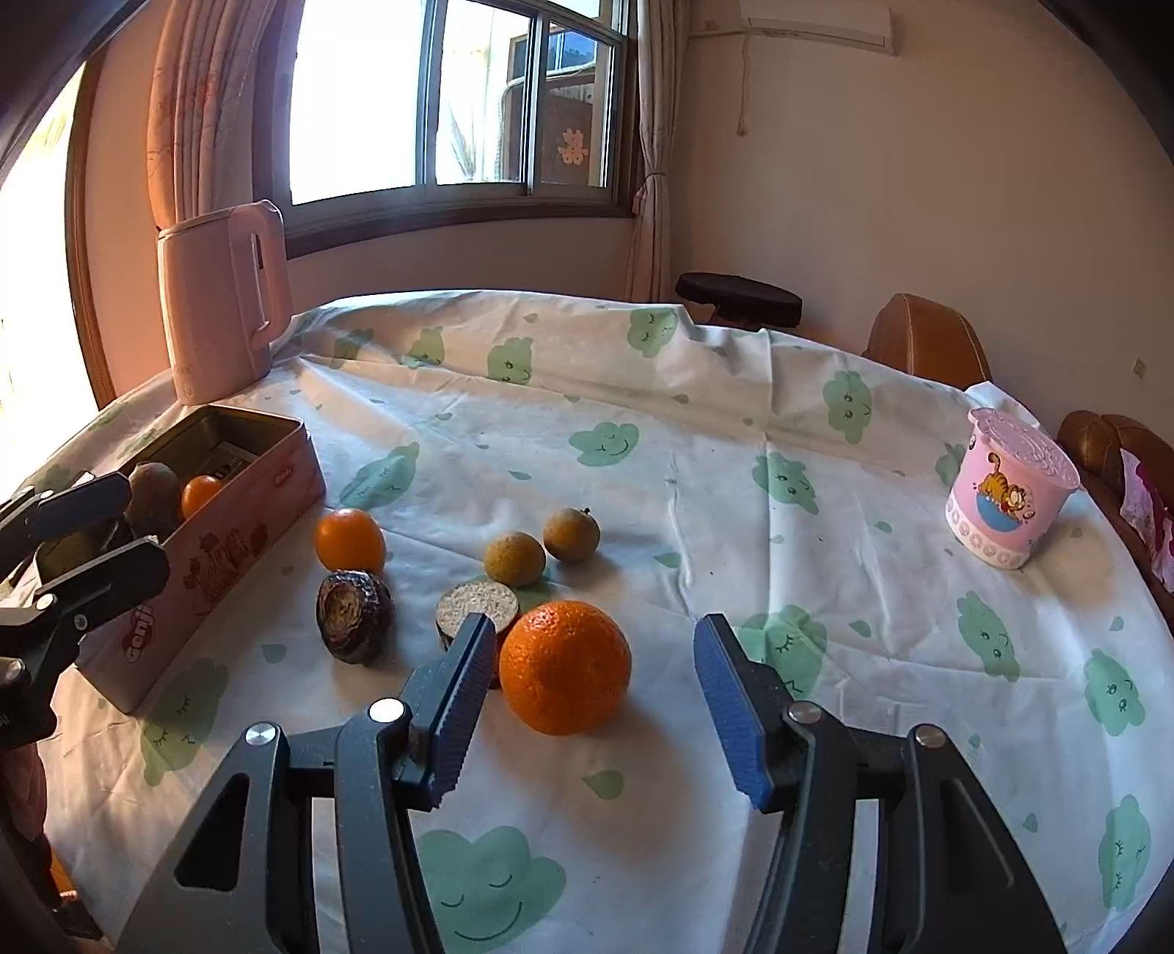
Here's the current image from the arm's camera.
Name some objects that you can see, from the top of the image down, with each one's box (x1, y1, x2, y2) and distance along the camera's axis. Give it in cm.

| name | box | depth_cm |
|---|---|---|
| black round stool | [676, 272, 802, 331] | 171.5 |
| brown leather chair | [863, 293, 991, 389] | 93.1 |
| orange fruit | [315, 508, 386, 573] | 18.4 |
| dark purple round object | [316, 570, 393, 664] | 15.6 |
| sliced eggplant piece | [435, 580, 520, 688] | 16.2 |
| orange fruit | [499, 601, 632, 735] | 13.2 |

